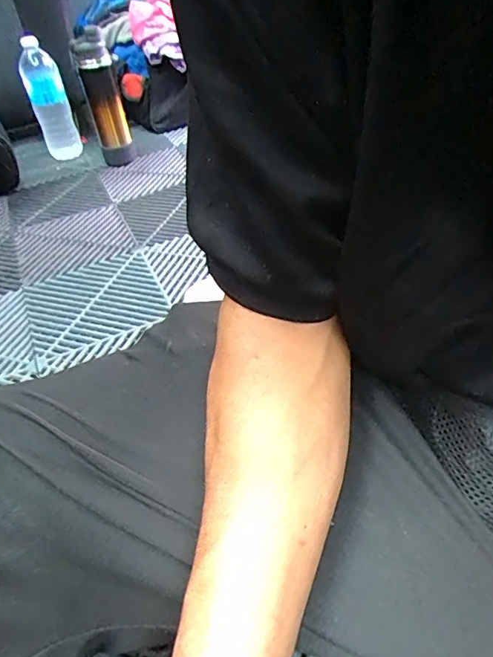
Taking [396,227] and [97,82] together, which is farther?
[97,82]

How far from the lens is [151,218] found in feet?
2.941

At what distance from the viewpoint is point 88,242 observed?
842 millimetres

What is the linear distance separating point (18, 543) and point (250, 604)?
0.173 meters

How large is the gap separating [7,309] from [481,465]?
68.9 cm

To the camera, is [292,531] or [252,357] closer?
[292,531]

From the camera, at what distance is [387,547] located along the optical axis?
0.285 m

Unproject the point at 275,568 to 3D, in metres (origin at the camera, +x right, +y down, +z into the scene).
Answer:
(0.014, 0.116, 0.233)

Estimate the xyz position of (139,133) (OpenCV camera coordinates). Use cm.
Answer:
(-26.0, -47.4, 116.5)

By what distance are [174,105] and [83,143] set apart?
23.7 cm

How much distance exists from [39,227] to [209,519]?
0.805 meters

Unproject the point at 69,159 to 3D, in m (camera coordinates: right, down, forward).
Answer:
(-0.413, -0.394, 1.123)

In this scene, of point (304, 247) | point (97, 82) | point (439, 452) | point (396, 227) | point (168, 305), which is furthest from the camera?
point (97, 82)

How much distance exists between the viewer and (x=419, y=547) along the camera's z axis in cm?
28.0

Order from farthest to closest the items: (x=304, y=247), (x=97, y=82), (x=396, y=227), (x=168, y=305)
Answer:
(x=97, y=82)
(x=168, y=305)
(x=304, y=247)
(x=396, y=227)

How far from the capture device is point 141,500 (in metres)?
0.308

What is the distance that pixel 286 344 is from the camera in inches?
10.83

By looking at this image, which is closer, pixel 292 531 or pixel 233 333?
pixel 292 531

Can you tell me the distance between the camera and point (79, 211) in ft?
3.041

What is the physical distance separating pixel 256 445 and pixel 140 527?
0.107m

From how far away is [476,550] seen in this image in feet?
0.896

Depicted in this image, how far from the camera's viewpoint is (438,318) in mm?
234
